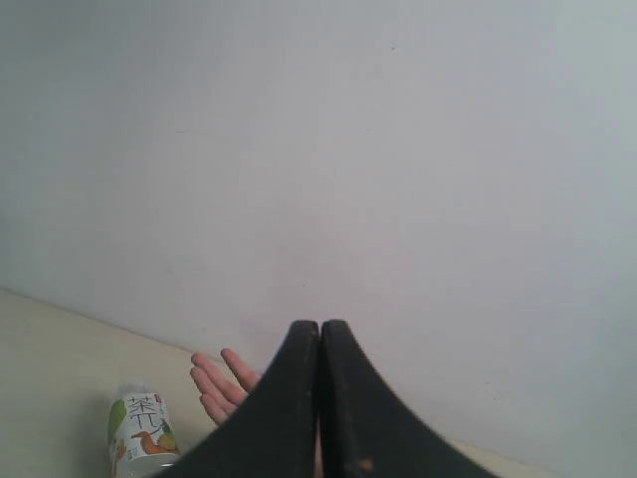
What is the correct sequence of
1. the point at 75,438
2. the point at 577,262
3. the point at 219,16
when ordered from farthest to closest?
the point at 219,16 → the point at 577,262 → the point at 75,438

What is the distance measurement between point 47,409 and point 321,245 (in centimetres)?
41.3

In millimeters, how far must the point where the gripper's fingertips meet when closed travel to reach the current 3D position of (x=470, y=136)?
588

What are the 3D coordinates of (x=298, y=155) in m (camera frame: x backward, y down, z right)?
(-0.726, -0.094, -0.028)

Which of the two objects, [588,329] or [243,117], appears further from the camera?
[243,117]

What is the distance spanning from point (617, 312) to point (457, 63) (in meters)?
0.38

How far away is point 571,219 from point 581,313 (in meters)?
0.12

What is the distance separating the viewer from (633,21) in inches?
22.99

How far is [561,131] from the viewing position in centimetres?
62.3

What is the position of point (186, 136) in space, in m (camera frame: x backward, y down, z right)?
(-0.773, -0.129, -0.204)

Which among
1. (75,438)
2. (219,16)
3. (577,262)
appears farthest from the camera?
(219,16)

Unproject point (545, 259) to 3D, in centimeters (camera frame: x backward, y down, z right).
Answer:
(-65.1, 5.3, 30.2)

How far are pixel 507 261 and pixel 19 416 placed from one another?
64.2cm

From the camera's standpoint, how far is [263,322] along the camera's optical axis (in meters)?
0.79

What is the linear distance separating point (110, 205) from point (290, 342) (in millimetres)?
807

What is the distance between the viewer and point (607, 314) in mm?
640

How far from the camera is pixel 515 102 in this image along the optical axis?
24.89 inches

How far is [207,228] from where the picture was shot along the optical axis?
0.79m

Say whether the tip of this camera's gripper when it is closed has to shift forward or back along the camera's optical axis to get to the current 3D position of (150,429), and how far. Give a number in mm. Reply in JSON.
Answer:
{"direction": "forward", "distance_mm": 398}

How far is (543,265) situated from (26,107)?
859mm

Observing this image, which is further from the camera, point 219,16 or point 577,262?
point 219,16

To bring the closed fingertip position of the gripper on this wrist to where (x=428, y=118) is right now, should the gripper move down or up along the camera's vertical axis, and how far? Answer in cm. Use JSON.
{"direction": "up", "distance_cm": 17.1}

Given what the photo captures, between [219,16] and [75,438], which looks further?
[219,16]

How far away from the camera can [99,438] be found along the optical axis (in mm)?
582

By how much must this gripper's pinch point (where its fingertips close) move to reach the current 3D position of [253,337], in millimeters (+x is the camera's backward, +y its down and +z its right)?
(-674, 157, -104)

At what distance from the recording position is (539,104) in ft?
2.05

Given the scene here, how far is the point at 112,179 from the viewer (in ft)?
2.70
